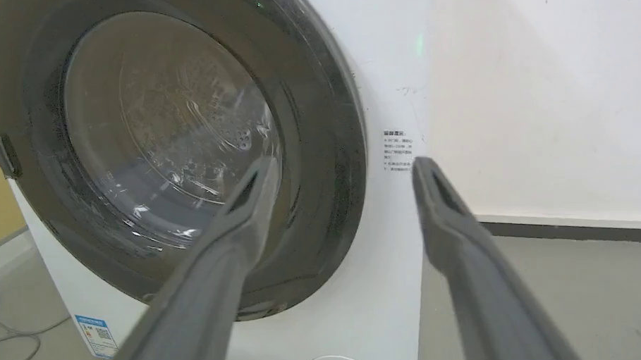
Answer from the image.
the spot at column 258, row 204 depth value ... 9.2 centimetres
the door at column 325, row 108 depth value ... 31.8 centimetres
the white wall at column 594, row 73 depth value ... 70.4 centimetres
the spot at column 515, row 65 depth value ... 73.3 centimetres
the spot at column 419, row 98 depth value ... 32.7 centimetres
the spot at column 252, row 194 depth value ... 9.5 centimetres
